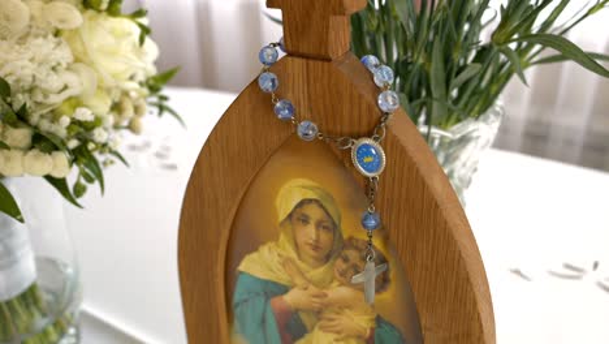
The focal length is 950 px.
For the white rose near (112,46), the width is 6.1 cm.
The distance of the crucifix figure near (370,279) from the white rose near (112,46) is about 25.0 cm.
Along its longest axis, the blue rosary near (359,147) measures 13.3 cm.
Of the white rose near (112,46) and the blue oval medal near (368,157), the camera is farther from the white rose.
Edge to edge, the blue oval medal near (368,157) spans 1.5 cm.
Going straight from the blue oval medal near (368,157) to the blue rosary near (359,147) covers 0.6 cm.
